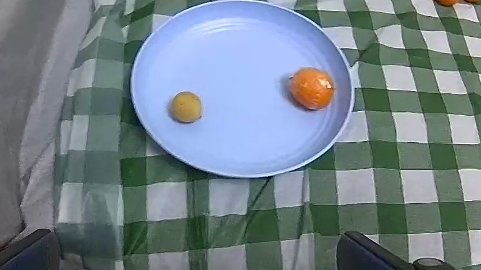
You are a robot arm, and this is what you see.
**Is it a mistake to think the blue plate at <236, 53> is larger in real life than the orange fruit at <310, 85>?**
no

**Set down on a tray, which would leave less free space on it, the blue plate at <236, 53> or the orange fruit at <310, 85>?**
the blue plate

